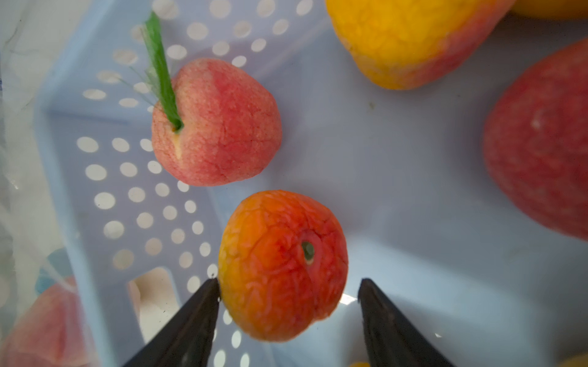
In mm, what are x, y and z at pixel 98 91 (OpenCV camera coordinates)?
(-90, -37, 97)

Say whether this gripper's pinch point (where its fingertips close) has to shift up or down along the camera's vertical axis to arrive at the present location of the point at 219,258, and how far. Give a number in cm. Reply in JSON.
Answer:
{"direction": "up", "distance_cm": 1.7}

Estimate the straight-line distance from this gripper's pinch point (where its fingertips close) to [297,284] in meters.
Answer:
0.024

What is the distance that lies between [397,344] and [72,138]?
0.532ft

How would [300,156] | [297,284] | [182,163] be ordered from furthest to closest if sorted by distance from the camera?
[300,156], [182,163], [297,284]

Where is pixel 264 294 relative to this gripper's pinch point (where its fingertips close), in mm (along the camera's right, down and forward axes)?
(-9, -11, -22)

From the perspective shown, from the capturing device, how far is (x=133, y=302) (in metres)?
0.100

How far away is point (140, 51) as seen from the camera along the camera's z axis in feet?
0.286

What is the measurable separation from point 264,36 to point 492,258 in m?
0.144

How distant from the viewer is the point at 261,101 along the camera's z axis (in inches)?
3.88

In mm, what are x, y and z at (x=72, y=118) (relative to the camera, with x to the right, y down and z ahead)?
(-109, -27, 104)

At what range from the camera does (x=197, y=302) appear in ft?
0.258

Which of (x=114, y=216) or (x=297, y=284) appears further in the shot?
(x=114, y=216)

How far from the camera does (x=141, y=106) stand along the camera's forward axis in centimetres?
11.7

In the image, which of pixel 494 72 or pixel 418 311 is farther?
pixel 418 311

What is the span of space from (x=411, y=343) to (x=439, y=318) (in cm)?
6.1

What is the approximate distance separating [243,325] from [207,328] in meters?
0.018

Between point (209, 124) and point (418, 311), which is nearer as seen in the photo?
point (209, 124)

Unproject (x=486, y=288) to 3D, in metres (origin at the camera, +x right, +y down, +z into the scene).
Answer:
(0.090, 0.048, 0.093)

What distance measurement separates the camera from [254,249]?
0.254ft

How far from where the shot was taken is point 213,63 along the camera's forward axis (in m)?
0.094

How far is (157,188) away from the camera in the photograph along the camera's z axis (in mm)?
130

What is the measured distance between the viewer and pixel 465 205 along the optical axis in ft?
0.307

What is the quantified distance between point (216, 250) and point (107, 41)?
12.0 centimetres

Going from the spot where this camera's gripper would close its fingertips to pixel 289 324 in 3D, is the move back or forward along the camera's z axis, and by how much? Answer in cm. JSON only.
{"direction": "back", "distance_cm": 2.1}

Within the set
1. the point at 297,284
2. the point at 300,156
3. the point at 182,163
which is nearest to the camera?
the point at 297,284

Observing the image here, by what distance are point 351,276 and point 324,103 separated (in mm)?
94
